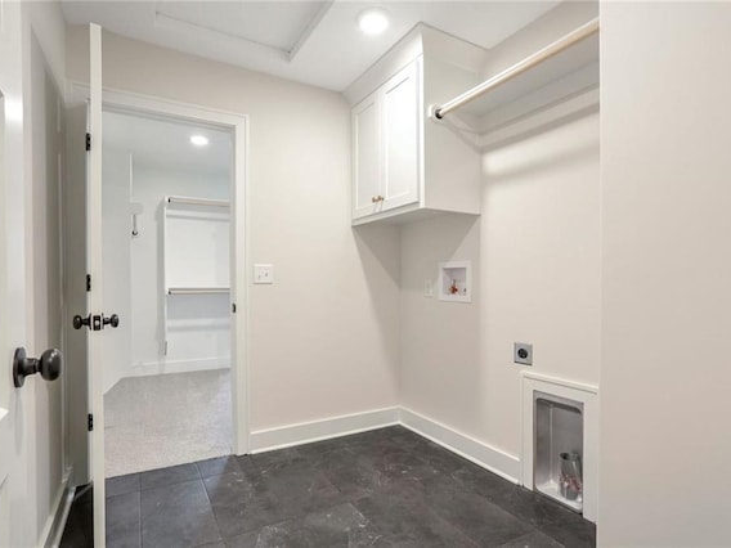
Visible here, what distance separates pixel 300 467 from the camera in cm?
225

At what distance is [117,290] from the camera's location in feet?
14.1

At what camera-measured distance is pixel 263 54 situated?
234cm

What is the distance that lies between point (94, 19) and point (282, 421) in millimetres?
2417

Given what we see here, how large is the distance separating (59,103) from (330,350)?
1.97 metres

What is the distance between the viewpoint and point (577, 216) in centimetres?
184

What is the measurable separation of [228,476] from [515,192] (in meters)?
2.13

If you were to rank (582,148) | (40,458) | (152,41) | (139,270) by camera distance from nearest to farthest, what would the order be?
(40,458)
(582,148)
(152,41)
(139,270)

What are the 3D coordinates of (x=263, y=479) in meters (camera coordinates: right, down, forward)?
(-0.54, 1.07, 2.12)

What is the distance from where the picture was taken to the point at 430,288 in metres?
2.69

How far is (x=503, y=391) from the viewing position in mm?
2163

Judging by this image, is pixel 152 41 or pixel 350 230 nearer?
pixel 152 41

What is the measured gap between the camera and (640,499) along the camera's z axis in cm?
84

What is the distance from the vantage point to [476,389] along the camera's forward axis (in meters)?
2.33

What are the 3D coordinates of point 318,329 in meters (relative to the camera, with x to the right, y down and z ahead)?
(-0.31, 0.37, 2.69)

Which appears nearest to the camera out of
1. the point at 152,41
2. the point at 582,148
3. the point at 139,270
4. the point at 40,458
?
the point at 40,458

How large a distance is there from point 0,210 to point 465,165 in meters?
2.04

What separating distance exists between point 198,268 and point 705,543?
483cm

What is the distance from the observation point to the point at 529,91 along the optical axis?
204 centimetres

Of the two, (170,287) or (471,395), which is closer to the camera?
(471,395)

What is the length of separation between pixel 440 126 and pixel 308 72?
0.94 metres

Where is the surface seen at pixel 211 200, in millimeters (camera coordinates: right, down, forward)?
(-1830, -880, 4823)
